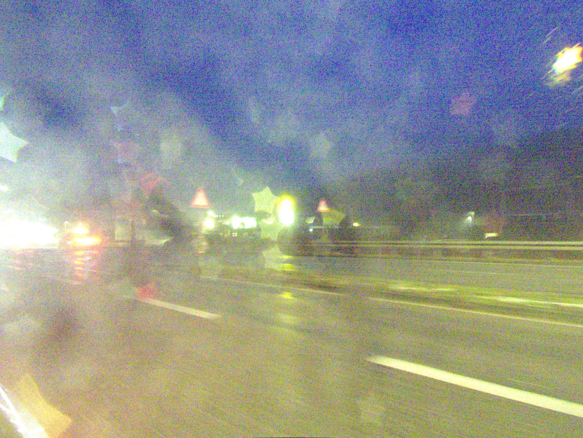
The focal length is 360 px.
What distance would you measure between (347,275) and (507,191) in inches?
2465

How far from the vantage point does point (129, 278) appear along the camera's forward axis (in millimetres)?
11025

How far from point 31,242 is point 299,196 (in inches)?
1508

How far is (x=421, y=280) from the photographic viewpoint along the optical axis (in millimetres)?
9122

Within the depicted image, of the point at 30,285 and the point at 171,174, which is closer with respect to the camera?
the point at 30,285

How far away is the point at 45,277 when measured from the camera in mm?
11424

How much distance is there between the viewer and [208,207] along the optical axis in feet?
44.9

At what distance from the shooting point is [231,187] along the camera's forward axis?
13515 mm

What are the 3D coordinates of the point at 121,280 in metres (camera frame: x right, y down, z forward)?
(-4.91, 1.72, 10.55)

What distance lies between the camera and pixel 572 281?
8720 millimetres

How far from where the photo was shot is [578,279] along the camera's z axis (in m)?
9.00

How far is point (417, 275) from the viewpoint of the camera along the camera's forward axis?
10322 millimetres

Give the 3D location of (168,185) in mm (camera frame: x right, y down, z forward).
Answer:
(-4369, -1151, 12981)

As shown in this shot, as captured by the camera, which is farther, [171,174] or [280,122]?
[171,174]

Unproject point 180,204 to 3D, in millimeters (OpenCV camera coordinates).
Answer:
(-3997, -503, 13146)

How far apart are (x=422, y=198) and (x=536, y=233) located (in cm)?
2328

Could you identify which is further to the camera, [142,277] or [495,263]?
[495,263]

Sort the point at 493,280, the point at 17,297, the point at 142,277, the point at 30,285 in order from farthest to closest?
the point at 142,277
the point at 30,285
the point at 493,280
the point at 17,297

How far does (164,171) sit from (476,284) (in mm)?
10442

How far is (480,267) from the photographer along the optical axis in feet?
39.0

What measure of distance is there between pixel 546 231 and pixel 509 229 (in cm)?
255

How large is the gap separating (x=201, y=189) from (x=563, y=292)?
36.2 feet

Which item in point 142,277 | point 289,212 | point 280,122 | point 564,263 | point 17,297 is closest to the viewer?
point 280,122
